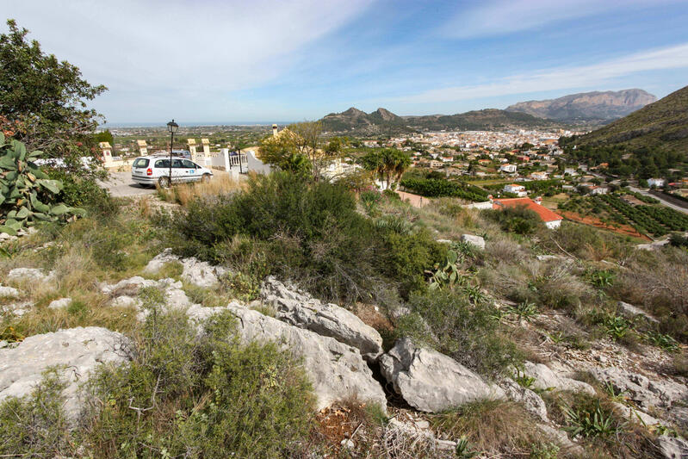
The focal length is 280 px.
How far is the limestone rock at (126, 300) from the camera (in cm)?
322.9
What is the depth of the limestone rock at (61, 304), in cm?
300.4
